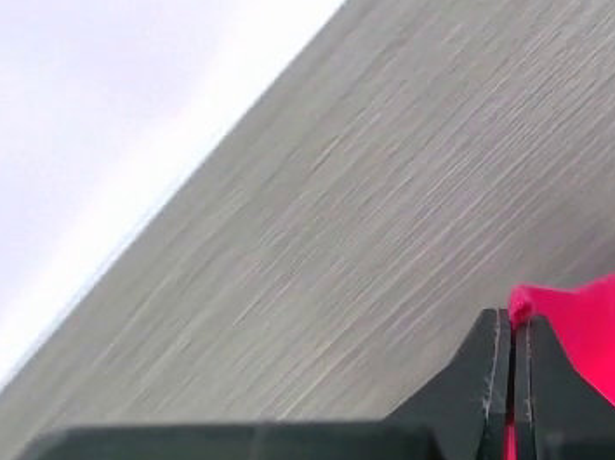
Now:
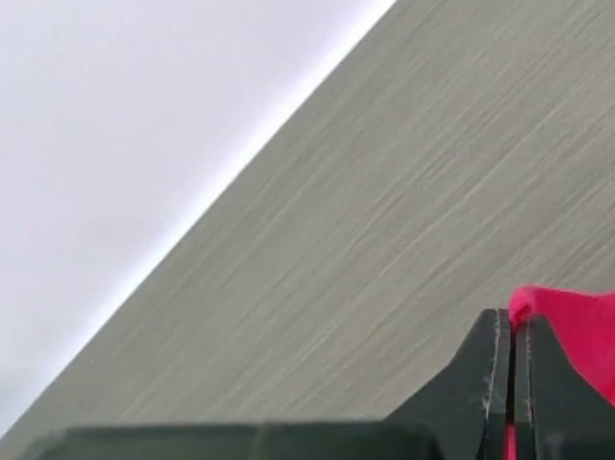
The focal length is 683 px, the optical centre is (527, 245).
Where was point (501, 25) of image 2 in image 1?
[492, 97]
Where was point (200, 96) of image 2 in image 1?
[9, 212]
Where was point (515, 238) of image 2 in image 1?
hidden
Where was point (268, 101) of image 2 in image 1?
[123, 192]
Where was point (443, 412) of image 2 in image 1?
on the gripper
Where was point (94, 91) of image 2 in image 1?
out of view
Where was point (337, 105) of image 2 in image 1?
[236, 196]
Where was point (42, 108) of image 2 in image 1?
out of view
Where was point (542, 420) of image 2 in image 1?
on the gripper
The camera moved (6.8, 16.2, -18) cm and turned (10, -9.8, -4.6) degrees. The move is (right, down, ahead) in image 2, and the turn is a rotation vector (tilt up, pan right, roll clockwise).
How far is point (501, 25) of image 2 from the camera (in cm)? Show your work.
In image 1: (492, 97)
Lens distortion: small
Corrected for the turn = (492, 97) rotated by (-10, 9.8, 4.6) degrees = (616, 220)
Shift in y = 220 - 25 = 195 px
Pixels from centre = 220 - 245 = -25 px
Depth = (focal length × move down - pixels from centre × move ahead) / shift = (683 × 16.2 - (-25) × (-18)) / 195 = (11064.6 - 450) / 195 = 10614.6 / 195 = 54.4 cm
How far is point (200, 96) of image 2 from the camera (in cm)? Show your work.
In image 1: (9, 212)
Lens distortion: too large to triangulate
Estimated depth ≈ 59.6 cm
